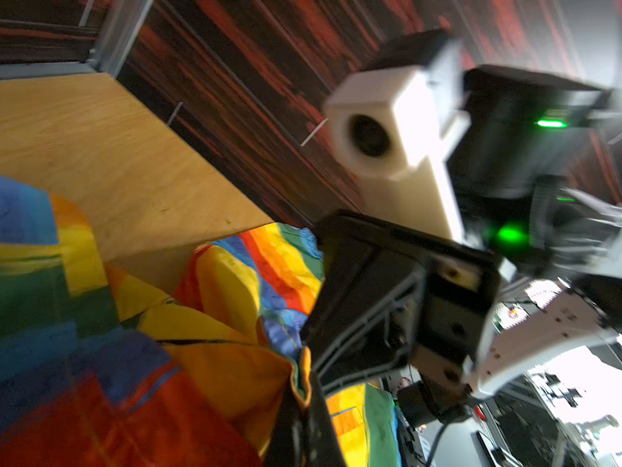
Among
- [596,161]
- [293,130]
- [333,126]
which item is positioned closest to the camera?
[333,126]

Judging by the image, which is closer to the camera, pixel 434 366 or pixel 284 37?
pixel 434 366

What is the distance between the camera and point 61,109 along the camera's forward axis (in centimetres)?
32.3

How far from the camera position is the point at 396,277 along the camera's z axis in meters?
0.123

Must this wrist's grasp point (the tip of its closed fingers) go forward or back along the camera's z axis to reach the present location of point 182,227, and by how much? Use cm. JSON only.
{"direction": "forward", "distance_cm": 27.5}

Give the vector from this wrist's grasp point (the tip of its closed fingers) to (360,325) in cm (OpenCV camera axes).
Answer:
(2.8, -1.2, 2.4)

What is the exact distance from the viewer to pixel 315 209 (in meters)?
0.634

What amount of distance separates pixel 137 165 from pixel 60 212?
0.658 ft

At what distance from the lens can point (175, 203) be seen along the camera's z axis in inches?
15.16

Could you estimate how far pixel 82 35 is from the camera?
15.34 inches

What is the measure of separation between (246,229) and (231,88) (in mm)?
253

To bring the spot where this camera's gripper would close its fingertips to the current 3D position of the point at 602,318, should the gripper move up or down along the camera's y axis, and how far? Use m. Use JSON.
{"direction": "down", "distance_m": 0.050}

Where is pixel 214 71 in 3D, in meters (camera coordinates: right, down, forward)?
(-0.181, -0.282, 0.478)

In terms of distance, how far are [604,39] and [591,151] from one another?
0.210m

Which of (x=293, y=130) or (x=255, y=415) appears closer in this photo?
(x=255, y=415)

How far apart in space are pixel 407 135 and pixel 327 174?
1.692ft

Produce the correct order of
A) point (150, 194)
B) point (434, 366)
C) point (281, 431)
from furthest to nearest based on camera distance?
1. point (150, 194)
2. point (434, 366)
3. point (281, 431)

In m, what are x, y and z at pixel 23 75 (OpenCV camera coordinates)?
(-0.367, -0.189, 0.311)

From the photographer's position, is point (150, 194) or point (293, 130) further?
point (293, 130)

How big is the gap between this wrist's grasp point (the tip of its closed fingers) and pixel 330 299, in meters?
0.041

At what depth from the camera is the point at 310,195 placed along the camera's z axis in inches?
24.19

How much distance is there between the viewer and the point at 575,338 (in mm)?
366

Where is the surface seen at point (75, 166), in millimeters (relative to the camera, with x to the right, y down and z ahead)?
(-280, -74, 293)

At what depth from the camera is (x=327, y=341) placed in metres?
0.113

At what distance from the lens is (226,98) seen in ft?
1.643

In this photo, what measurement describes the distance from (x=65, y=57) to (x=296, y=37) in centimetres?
37.5

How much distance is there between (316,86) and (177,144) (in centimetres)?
28.1
